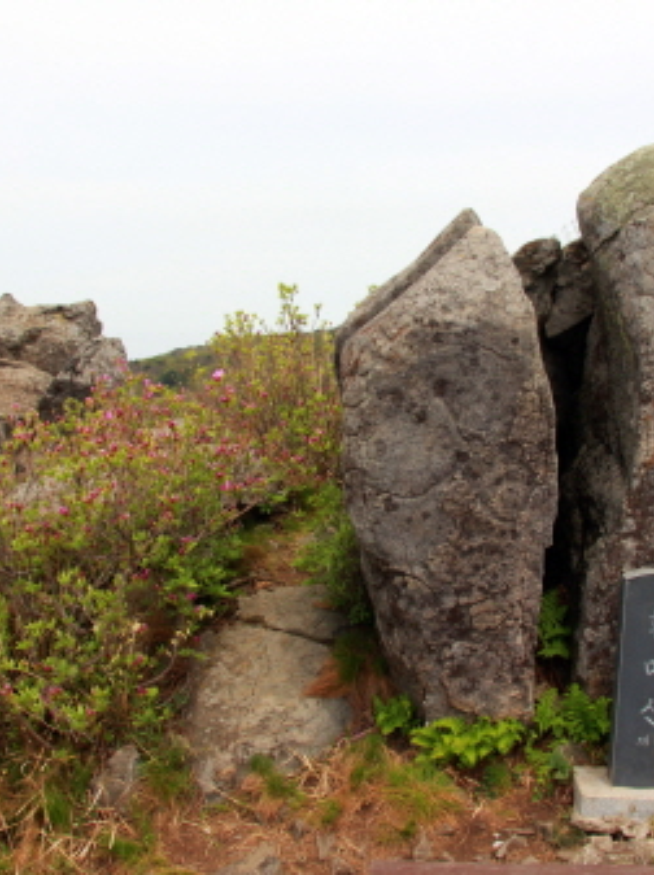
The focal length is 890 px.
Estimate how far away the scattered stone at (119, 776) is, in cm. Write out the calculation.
Edges: (137, 749), (99, 807)
Physical size: about 37.7 cm
Size in the image = sqrt((137 - 99)^2 + (807 - 749)^2) = 69 px
Distance from the camera = focal length * physical size / size in the image = 890 * 37.7 / 69 = 486.3 cm
